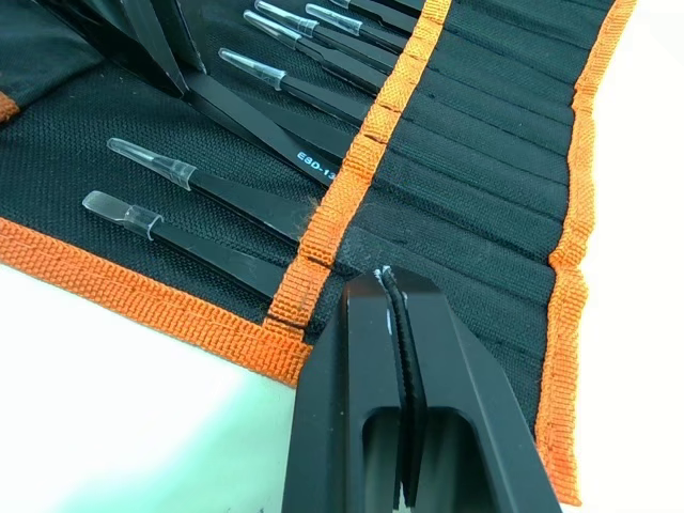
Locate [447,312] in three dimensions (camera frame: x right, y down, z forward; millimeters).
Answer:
(18, 10, 73)

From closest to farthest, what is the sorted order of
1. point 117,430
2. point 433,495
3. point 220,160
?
point 433,495
point 117,430
point 220,160

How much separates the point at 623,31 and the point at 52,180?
0.701ft

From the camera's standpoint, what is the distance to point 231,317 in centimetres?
10.0

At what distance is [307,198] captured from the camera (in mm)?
118

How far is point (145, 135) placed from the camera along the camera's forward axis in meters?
0.119

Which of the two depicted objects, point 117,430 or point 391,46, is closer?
point 117,430

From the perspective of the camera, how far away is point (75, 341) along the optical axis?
3.79 inches

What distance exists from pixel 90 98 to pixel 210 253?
0.063 meters

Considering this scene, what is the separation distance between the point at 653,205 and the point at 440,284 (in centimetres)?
7.6

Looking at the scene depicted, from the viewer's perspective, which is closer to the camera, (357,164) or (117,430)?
(117,430)

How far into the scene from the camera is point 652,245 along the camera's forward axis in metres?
0.122

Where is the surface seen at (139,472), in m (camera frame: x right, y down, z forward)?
(-0.042, 0.046, 0.087)

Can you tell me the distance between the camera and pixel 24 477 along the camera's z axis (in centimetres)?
8.4

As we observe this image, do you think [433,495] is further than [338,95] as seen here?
No

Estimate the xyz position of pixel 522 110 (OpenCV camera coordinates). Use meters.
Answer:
(0.062, -0.049, 0.144)

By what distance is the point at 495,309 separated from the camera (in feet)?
0.349

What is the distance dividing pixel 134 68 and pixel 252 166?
0.144 feet

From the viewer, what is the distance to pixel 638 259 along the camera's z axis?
11.9 centimetres

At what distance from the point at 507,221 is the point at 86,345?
11.3cm

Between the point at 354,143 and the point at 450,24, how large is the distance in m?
0.074

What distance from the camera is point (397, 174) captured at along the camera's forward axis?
0.403ft

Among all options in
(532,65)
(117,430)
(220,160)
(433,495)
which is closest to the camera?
(433,495)
